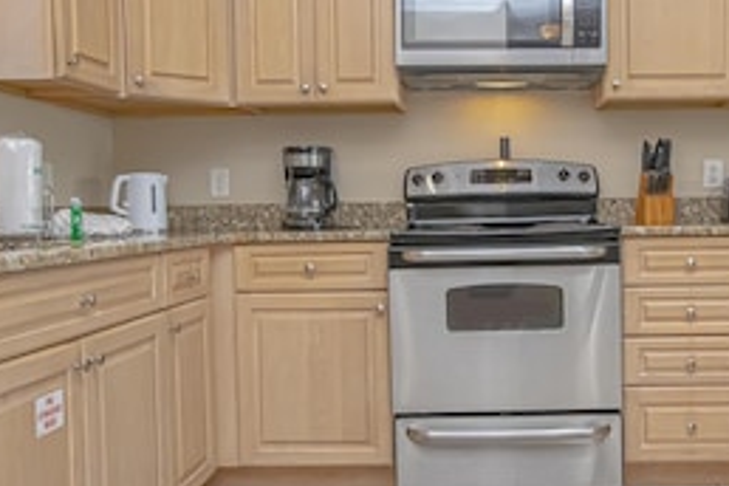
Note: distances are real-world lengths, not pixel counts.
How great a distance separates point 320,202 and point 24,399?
1.59 metres

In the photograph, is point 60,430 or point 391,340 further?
point 391,340

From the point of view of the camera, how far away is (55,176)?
116 inches

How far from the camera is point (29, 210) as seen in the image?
93.9 inches

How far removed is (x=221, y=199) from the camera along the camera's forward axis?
11.0 feet

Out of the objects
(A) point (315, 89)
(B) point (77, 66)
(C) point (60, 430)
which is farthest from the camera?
(A) point (315, 89)

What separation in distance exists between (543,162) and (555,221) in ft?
0.83

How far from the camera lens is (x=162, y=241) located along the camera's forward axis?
2.37m

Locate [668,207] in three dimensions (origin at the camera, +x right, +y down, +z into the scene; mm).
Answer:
(1196, -139, 2895)

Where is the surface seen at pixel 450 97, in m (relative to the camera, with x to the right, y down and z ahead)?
(0.37, -0.60, 3.19)

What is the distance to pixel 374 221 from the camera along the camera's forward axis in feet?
10.6

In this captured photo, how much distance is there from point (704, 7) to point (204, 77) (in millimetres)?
1864

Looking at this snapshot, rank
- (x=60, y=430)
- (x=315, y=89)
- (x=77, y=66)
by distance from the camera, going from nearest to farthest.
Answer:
(x=60, y=430) < (x=77, y=66) < (x=315, y=89)

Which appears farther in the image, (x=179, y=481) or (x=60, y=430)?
(x=179, y=481)

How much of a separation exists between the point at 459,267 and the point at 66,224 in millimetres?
1238

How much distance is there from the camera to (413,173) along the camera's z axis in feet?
10.0

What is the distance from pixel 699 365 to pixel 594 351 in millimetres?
382

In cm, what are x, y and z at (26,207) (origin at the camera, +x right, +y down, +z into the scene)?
(-94, -10, 238)

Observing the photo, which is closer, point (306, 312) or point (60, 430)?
point (60, 430)

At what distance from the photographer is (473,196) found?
301 centimetres

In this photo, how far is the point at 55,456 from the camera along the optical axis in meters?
1.80

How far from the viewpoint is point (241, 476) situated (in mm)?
2880

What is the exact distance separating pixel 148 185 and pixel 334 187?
73 centimetres
